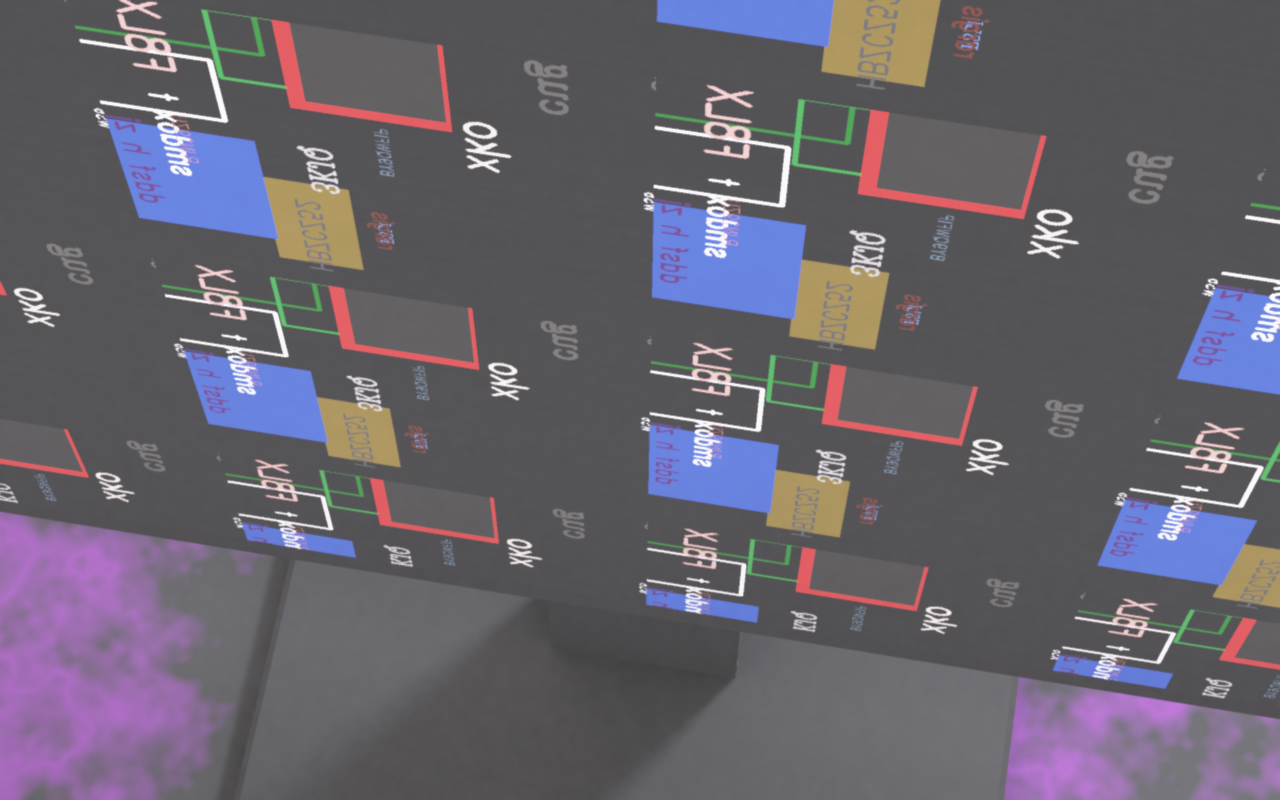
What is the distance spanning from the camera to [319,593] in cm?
85.8

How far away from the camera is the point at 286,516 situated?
0.757 m

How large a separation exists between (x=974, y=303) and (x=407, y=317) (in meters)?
0.129

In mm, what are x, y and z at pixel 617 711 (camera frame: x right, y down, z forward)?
(-7, 91, 843)

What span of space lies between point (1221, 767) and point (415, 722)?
0.778ft

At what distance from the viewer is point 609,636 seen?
832mm

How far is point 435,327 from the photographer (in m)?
0.632

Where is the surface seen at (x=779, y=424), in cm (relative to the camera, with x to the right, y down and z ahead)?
(3.1, 0.6, 64.8)

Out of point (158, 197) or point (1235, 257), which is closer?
point (1235, 257)

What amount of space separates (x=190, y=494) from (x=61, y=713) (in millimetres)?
131

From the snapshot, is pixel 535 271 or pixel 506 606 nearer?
pixel 535 271

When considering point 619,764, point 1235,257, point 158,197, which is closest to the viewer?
point 1235,257

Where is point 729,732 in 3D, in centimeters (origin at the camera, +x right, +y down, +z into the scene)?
(2.6, 9.7, 84.1)

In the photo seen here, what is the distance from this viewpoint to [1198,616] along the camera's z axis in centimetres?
71.2

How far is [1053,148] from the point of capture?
51.6cm

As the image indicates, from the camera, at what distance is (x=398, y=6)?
1.671 ft

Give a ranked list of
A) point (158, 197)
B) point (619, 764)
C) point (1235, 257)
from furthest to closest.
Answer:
1. point (619, 764)
2. point (158, 197)
3. point (1235, 257)

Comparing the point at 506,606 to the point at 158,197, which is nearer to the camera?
the point at 158,197

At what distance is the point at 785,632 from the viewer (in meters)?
0.775

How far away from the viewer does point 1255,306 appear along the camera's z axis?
1.830 ft

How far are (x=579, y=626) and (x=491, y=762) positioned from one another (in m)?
0.048

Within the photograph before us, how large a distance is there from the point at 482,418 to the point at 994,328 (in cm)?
14.2

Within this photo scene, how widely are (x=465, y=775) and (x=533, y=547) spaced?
0.115 metres
